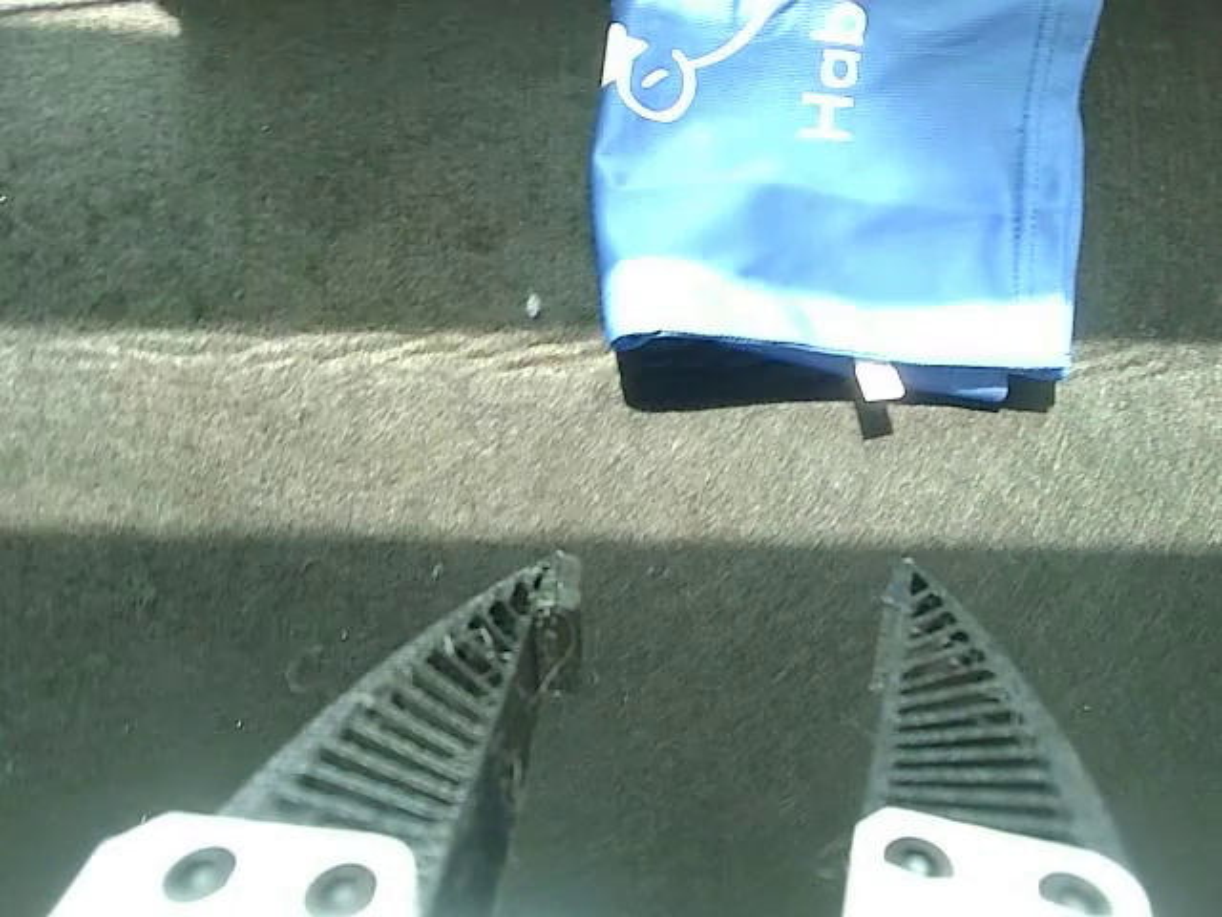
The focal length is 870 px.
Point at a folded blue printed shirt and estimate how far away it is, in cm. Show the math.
Pixel: (841, 190)
Edge pixels: (590, 205), (1081, 205)
Size in pixels = 1081 - 590 = 491 px
Physical size ≈ 18.7 cm
Distance = focal length * physical size / size in pixels = 870 * 18.7 / 491 = 33.1 cm
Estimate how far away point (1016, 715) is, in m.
0.096
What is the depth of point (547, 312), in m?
0.323
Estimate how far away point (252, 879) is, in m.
0.075
